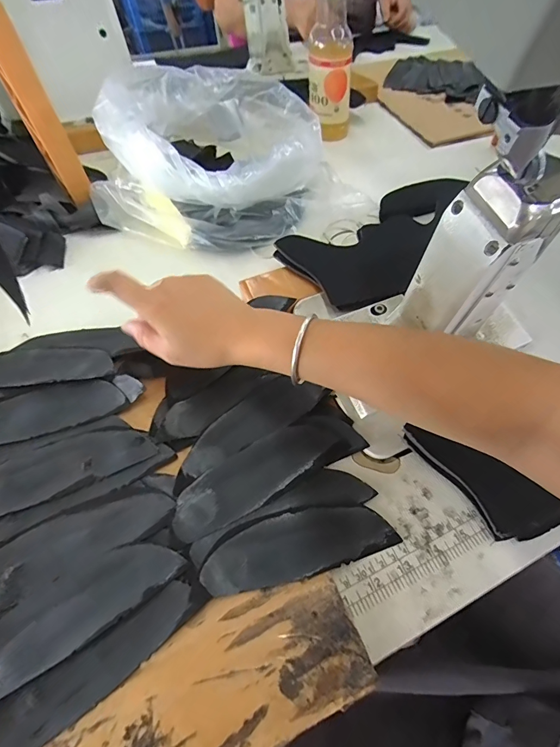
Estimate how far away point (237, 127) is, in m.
0.424
